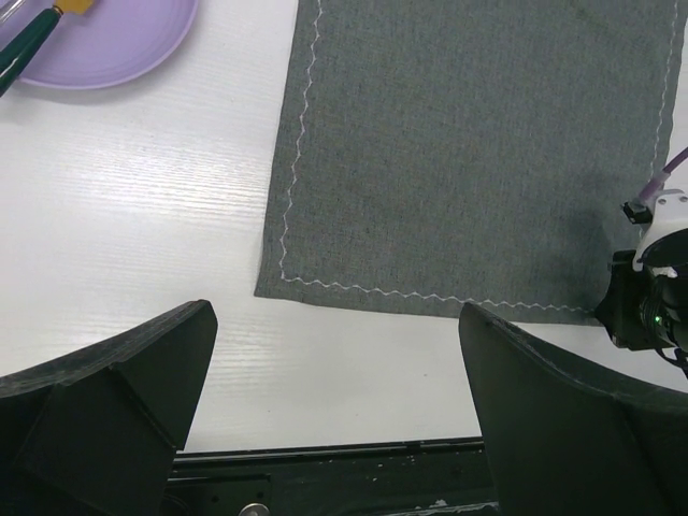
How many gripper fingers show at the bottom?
Two
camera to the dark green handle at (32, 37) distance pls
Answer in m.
~0.29 metres.
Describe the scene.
A dark grey cloth with pale wavy stitching near its edges lies on a white table. A purple plate with a green-handled utensil on it is in the top left corner, and part of a black and white robotic device is at the right. Two dark gripper fingers reach in from the bottom.
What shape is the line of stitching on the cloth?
The stitching is a wavy line that follows the edges of the cloth.
